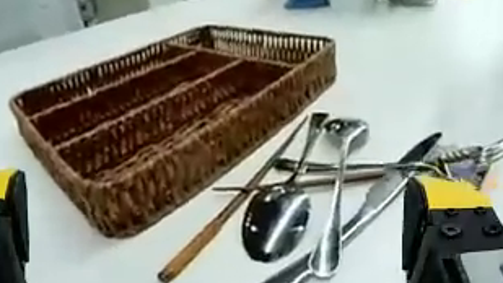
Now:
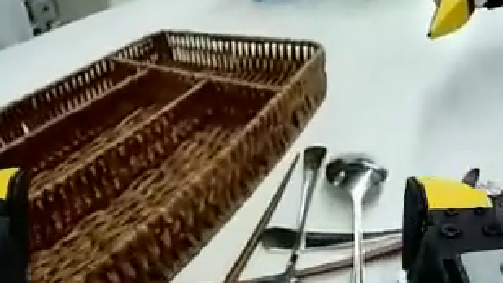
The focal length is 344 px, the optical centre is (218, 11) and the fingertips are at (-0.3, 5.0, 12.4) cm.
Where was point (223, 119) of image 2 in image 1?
[253, 89]
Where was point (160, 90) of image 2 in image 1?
[205, 66]
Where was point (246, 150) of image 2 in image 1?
[267, 101]
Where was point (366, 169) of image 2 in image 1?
[358, 126]
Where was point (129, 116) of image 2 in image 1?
[180, 83]
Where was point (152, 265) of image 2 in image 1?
[194, 175]
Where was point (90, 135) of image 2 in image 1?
[146, 96]
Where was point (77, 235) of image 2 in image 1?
[135, 159]
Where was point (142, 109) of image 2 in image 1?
[190, 80]
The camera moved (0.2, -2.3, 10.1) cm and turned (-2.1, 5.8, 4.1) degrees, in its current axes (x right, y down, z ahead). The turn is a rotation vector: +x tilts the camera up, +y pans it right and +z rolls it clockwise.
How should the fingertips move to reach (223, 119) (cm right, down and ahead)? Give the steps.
Same point in image 1: (253, 89)
Lens distortion: small
With the camera's turn undone = (253, 89) rotated by (2.1, -5.8, -4.1) degrees = (223, 74)
Disparity in y = 74 - 119 = -45 px
Pixels from centre = 74 - 11 = 63 px
Depth = (focal length * move down - pixels from centre * move ahead) / disparity = (344 * (-2.3) - 63 * 10.1) / (-45) = (-791.2 - 636.3) / (-45) = -1427.5 / (-45) = 31.7 cm
Right of the camera ≈ 0.5 cm
Down from the camera ≈ 10.3 cm
From the fingertips = (right, down, depth) - fingertips = (0.5, 10.3, 31.7) - (-0.3, 5.0, 12.4) = (0.8, 5.3, 19.3) cm
Would closing now pinch that exact spot? no
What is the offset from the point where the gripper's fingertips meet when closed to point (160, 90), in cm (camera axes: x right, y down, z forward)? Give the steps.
Same point in image 1: (205, 66)
Lens distortion: small
With the camera's turn undone = (205, 66) rotated by (2.1, -5.8, -4.1) degrees = (174, 56)
Disparity in y = 56 - 90 = -34 px
Pixels from centre = 56 - 11 = 45 px
Depth = (focal length * move down - pixels from centre * move ahead) / disparity = (344 * (-2.3) - 45 * 10.1) / (-34) = (-791.2 - 454.5) / (-34) = -1245.7 / (-34) = 36.6 cm
Right of the camera ≈ -6.4 cm
Down from the camera ≈ 8.5 cm
From the fingertips = (right, down, depth) - fingertips = (-6.4, 8.5, 36.6) - (-0.3, 5.0, 12.4) = (-6.1, 3.5, 24.2) cm
Would closing now pinch that exact spot? no
